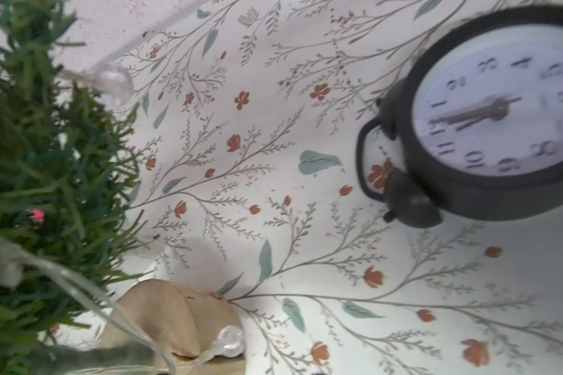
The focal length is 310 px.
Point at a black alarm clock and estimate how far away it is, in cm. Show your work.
Pixel: (513, 111)
Opposite edges: (478, 17), (541, 213)
Size in pixels = √((541 - 478)² + (213 - 17)²) = 206 px
True size ≈ 9.3 cm
Depth = focal length · true size / size in pixels = 310 · 9.3 / 206 = 14.0 cm
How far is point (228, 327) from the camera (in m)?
0.210
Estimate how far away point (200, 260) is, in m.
0.260
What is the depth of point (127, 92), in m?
0.399
